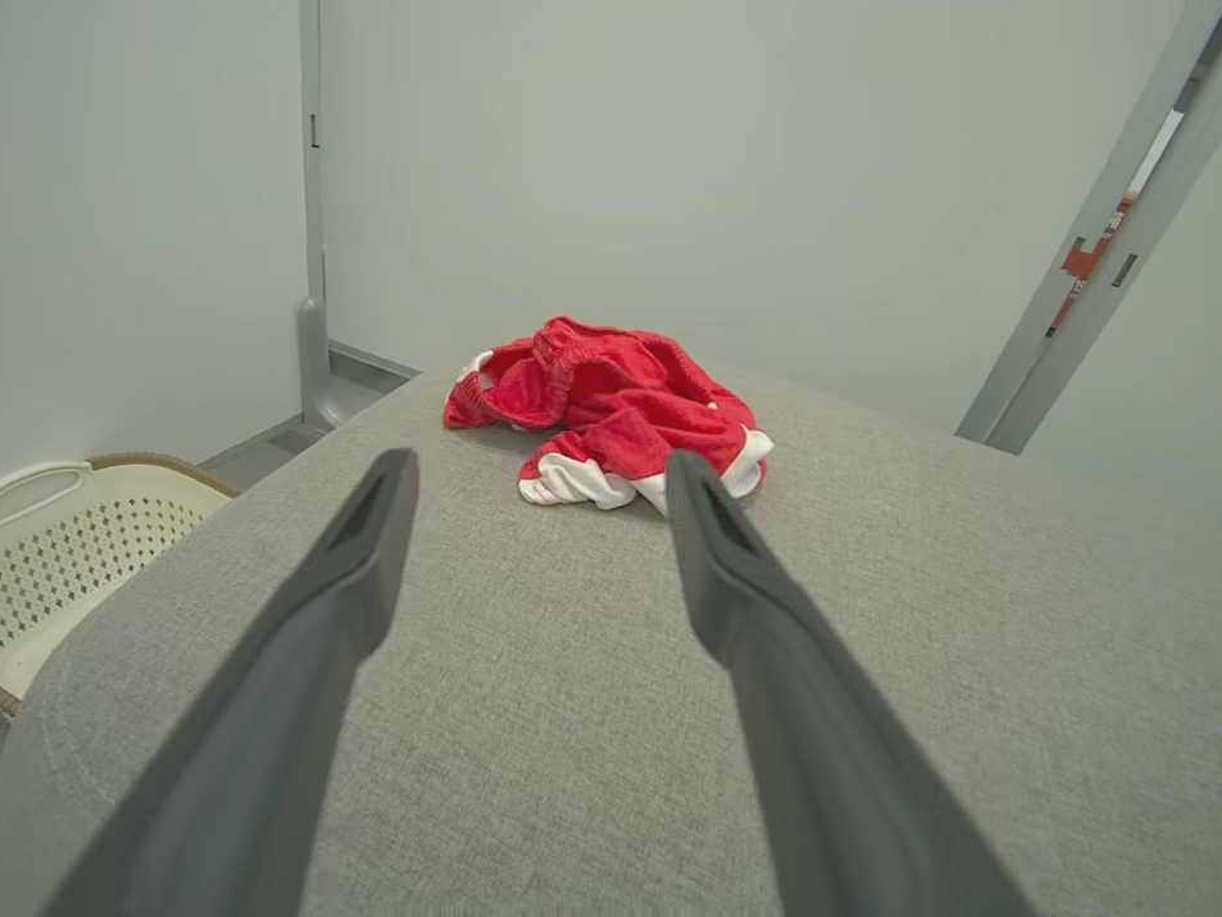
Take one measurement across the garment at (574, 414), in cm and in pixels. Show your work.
Physical span ~ 17.8 cm
Opposite edges: (451, 392), (771, 450)
Span in pixels = sqrt((771 - 451)**2 + (450 - 392)**2) = 325 px
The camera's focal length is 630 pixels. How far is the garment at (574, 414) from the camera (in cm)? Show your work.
Distance = focal length * physical span / span in pixels = 630 * 17.8 / 325 = 34.5 cm
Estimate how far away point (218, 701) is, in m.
0.062
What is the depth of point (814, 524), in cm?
33.4
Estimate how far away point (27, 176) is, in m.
0.469
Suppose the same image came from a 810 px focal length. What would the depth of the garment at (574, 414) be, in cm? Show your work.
Distance = focal length * physical span / span in pixels = 810 * 17.8 / 325 = 44.4 cm
